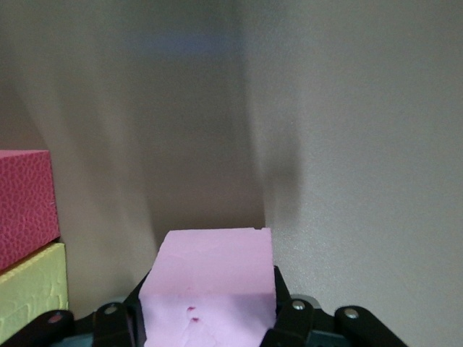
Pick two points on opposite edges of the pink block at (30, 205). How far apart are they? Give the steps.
Real size ≈ 6.2 cm
Edges: (30, 150), (30, 253)
Size in the image = 253 - 150 = 103 px
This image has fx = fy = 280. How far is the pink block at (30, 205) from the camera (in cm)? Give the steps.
Depth = focal length × real size / size in the image = 280 × 6.2 / 103 = 16.9 cm
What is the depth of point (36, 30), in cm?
17.1
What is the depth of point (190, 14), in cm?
16.5
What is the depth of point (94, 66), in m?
0.173
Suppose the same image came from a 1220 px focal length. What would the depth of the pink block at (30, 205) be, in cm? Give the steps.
Depth = focal length × real size / size in the image = 1220 × 6.2 / 103 = 73.4 cm
